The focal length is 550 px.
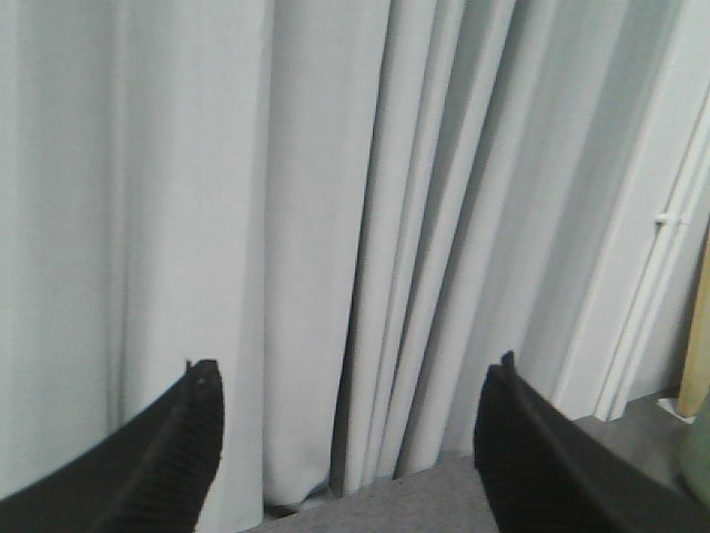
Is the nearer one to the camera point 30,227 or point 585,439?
point 585,439

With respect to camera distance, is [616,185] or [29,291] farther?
[616,185]

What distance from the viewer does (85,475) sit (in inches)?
2.77

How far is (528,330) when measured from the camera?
0.786m

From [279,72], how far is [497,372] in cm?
41.4

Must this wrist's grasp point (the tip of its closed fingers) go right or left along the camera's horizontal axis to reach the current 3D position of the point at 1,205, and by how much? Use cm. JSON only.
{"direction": "left", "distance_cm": 23.7}

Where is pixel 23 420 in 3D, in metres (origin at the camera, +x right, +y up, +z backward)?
(-0.246, -0.130, -0.409)

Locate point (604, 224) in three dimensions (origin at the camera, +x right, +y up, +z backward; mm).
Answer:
(356, 28, -788)

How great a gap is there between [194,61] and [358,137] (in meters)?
0.168

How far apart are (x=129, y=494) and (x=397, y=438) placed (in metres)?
0.662

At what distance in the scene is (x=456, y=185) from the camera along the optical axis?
61.0 cm

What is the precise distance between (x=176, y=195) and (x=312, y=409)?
297 mm

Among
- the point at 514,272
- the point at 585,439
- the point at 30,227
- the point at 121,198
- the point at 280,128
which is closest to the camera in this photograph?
the point at 585,439

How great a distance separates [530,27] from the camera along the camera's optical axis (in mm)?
593

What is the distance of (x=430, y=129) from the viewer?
1.826 feet

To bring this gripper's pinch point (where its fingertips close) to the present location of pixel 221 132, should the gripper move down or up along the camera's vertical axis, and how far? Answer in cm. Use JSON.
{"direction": "up", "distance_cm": 12.0}

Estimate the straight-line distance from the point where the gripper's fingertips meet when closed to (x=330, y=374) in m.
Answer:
0.500

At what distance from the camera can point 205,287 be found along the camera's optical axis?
0.464 m

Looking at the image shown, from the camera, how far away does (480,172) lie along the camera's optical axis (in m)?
0.635

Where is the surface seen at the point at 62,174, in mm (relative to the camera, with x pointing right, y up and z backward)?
(-211, 50, -397)

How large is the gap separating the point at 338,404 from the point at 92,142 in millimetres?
401

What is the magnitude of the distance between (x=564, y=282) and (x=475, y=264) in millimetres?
204

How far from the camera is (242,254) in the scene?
0.463 metres

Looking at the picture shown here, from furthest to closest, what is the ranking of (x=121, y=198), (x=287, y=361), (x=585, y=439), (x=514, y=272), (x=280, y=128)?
1. (x=514, y=272)
2. (x=287, y=361)
3. (x=280, y=128)
4. (x=121, y=198)
5. (x=585, y=439)

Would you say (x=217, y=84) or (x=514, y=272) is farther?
(x=514, y=272)

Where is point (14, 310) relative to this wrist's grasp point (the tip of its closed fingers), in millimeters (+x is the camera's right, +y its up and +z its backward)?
(-239, -13, -271)

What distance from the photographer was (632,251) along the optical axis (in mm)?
837
